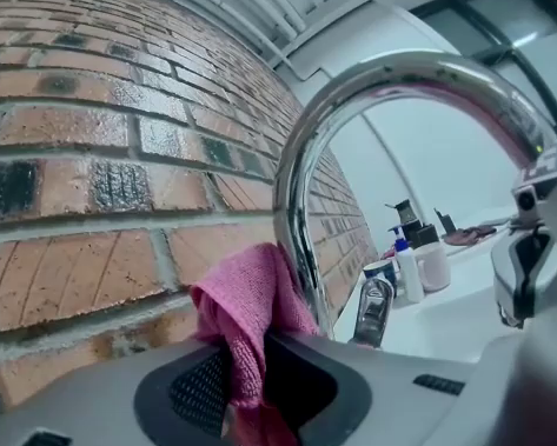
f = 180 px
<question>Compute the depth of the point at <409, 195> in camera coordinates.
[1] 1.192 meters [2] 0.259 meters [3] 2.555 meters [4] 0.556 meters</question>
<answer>[1] 1.192 meters</answer>
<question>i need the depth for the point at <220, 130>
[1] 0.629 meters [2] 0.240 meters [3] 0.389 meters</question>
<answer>[2] 0.240 meters</answer>
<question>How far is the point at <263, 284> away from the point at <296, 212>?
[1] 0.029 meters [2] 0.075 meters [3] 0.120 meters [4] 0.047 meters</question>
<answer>[4] 0.047 meters</answer>
